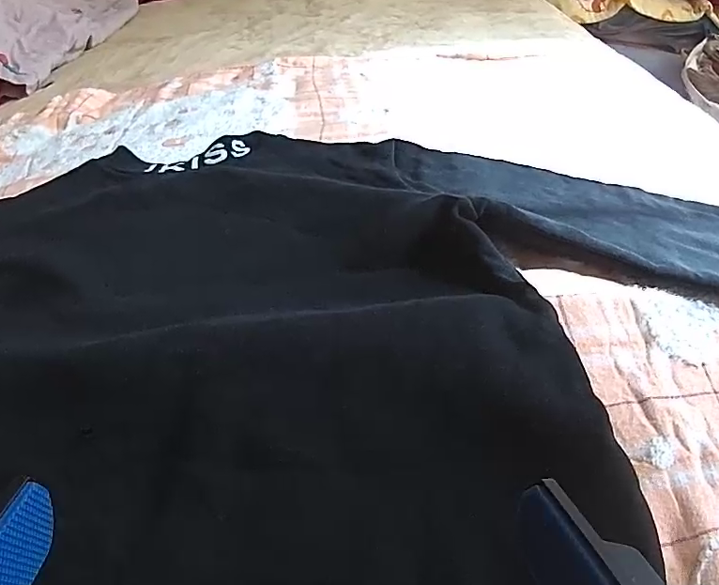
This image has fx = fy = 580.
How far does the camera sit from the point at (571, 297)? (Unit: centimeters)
Its depth is about 31.2 centimeters.
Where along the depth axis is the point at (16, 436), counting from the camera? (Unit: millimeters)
Depth: 236 millimeters.
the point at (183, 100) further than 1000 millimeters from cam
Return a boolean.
false
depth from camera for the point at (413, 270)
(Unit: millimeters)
Around 335 millimeters.
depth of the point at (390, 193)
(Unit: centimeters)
The camera is 38.9 centimeters from the point at (390, 193).
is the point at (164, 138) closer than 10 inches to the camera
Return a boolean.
false
